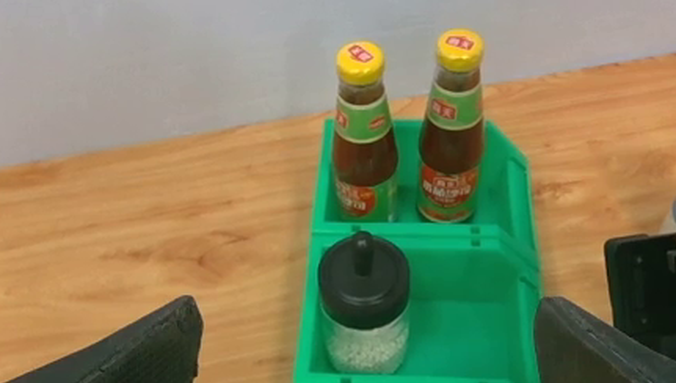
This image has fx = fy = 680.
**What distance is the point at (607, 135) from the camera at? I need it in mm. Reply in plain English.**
The camera is 656 millimetres from the point at (607, 135).

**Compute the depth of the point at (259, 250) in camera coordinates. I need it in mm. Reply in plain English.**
Around 600 millimetres.

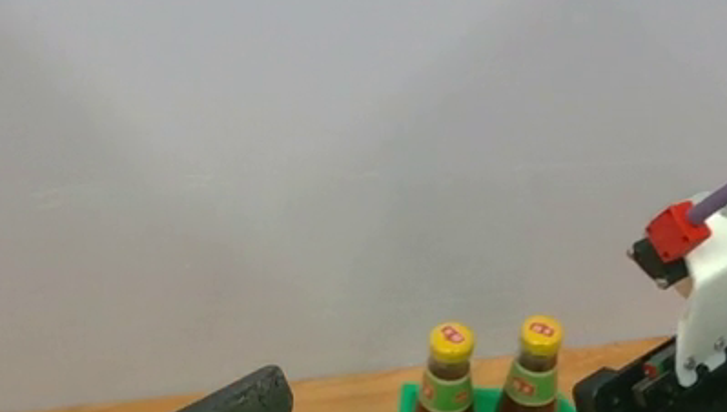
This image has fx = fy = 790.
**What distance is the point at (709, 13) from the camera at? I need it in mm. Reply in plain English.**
The camera is 608 millimetres from the point at (709, 13).

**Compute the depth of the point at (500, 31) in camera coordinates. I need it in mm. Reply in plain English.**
Around 600 millimetres.

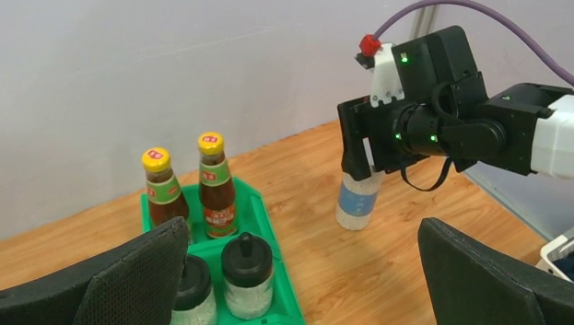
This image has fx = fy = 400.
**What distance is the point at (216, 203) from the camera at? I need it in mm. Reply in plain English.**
The camera is 556 millimetres from the point at (216, 203).

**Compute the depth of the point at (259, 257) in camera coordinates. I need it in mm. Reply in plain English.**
Around 477 millimetres.

